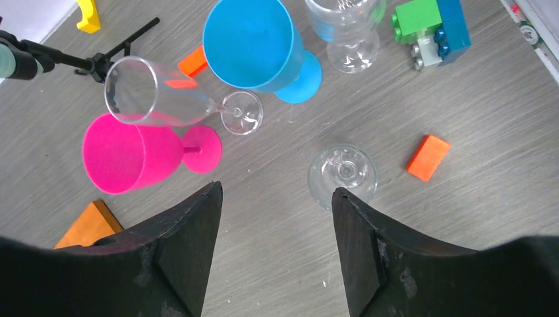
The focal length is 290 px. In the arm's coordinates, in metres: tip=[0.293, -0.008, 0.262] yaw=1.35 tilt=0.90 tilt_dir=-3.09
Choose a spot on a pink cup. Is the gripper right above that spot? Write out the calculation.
Pink cup: at (130, 153)
Spot straight below the gripper: (336, 168)
Error right in the picture ~ -0.224 m
Error up in the picture ~ 0.018 m
Picture right, in the arm's axes = (cos(yaw), sin(yaw)) = (cos(1.35), sin(1.35)) = (0.219, 0.976)
Picture up, in the arm's axes = (-sin(yaw), cos(yaw)) = (-0.976, 0.219)
Move = error right * picture right + error up * picture up = -0.224 * (0.219, 0.976) + 0.018 * (-0.976, 0.219) = (-0.067, -0.215) m
Goal = tip + move = (0.293, -0.008) + (-0.067, -0.215) = (0.226, -0.223) m
Distance to move = sqrt((-0.067)**2 + (-0.215)**2) = 0.225 m
Lined up (within 0.02 m)? 0.225 >= 0.02, so no
